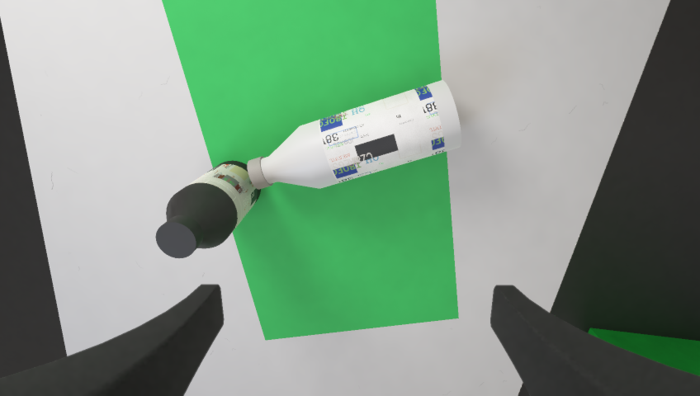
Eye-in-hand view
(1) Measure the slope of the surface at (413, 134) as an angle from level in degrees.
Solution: 3
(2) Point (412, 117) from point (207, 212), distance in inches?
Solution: 7.3
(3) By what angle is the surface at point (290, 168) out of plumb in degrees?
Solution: 64
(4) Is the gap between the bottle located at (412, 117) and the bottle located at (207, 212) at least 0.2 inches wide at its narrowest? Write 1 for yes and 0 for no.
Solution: 1
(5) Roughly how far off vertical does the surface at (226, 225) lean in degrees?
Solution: 30
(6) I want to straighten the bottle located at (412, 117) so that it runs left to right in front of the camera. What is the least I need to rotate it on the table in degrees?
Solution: 18
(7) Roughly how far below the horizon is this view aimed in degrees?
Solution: 70
